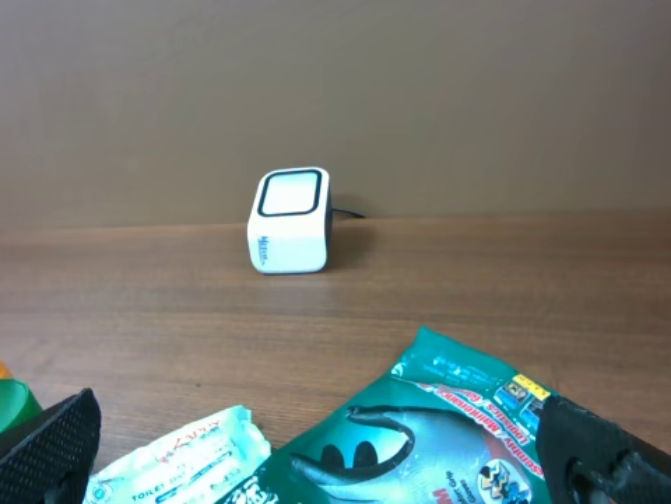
<question>Horizontally in the camera view, the space between the white barcode scanner and the teal wipes packet at (427,441) lies on which side of the white barcode scanner, right or left?</question>
<answer>right</answer>
<question>Suppose a straight sweep across the picture passes the white barcode scanner and then the teal wipes packet at (427,441). Does it end on the right or left side?</question>
<answer>right</answer>
<question>Suppose a leash fixed at the camera lets a toy go as far as the white barcode scanner at most. Could the toy get to the teal wipes packet at (427,441)?</question>
<answer>yes</answer>
<question>At a constant speed, which of the white barcode scanner or the teal wipes packet at (427,441) would the camera reach later if heading straight for it?</question>
<answer>the white barcode scanner</answer>
